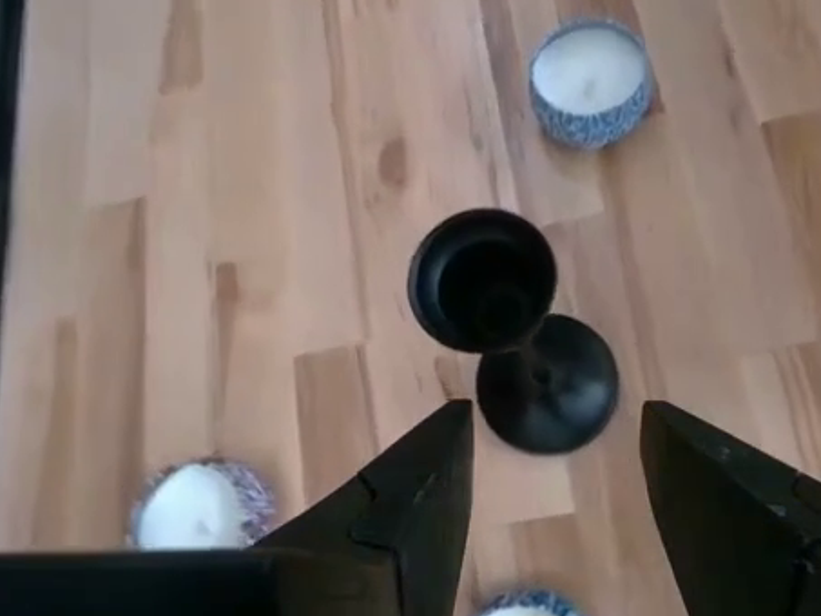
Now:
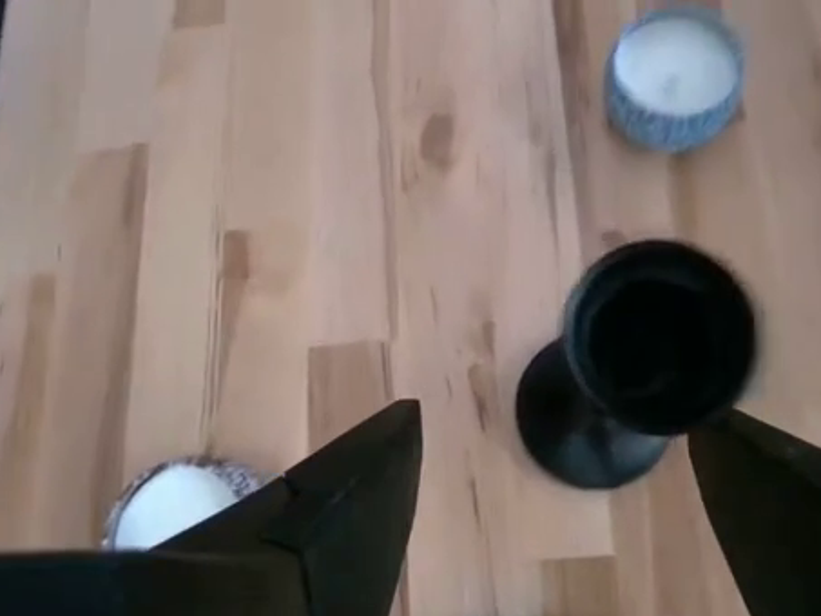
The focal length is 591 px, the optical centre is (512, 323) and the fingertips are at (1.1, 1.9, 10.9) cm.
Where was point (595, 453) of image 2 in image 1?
[548, 420]
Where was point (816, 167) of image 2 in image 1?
[732, 145]
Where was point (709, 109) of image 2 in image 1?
[621, 103]
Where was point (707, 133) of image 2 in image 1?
[624, 125]
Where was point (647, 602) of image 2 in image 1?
[609, 552]
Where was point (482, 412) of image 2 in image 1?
[449, 396]
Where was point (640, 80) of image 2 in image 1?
[560, 87]
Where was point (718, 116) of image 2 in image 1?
[630, 109]
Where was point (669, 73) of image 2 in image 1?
[587, 77]
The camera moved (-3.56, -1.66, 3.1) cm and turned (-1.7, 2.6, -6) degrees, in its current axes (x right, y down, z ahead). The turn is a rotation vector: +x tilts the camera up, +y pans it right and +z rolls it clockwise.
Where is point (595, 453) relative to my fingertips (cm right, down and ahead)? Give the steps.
Match in image 1: (548, 420)
Lens distortion: small
With the camera's turn undone = (548, 420) rotated by (1.7, -2.6, 6) degrees = (512, 404)
Shift in x = 512 - 595 = -83 px
Pixels from centre = 512 - 512 = 0 px
Depth = (focal length · move right - pixels from centre · move ahead) / shift = (591 · (-3.56) - 0 · 3.1) / (-83) = (-2103.96 - 0) / (-83) = -2103.96 / (-83) = 25.3 cm
Right of the camera = (x - centre x) · depth / focal length = (595 - 512) · 25.3 / 591 = 3.6 cm
Down from the camera = (y - centre y) · depth / focal length = (453 - 323) · 25.3 / 591 = 5.6 cm
Offset = (right, down, depth) - fingertips = (3.6, 5.6, 25.3) - (1.1, 1.9, 10.9) = (2.5, 3.7, 14.4) cm
Between the fingers? no
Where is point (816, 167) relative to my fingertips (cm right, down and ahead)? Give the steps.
Match in image 1: (732, 145)
Lens distortion: small
With the camera's turn undone = (732, 145) rotated by (1.7, -2.6, 6) degrees = (722, 151)
Shift in x = 722 - 816 = -94 px
Pixels from centre = 722 - 512 = 210 px
Depth = (focal length · move right - pixels from centre · move ahead) / shift = (591 · (-3.56) - 210 · 3.1) / (-94) = (-2103.96 - 651) / (-94) = -2754.96 / (-94) = 29.3 cm
Right of the camera = (x - centre x) · depth / focal length = (816 - 512) · 29.3 / 591 = 15.1 cm
Down from the camera = (y - centre y) · depth / focal length = (167 - 323) · 29.3 / 591 = -7.7 cm
Offset = (right, down, depth) - fingertips = (15.1, -7.7, 29.3) - (1.1, 1.9, 10.9) = (14.0, -9.6, 18.4) cm
Between the fingers? no
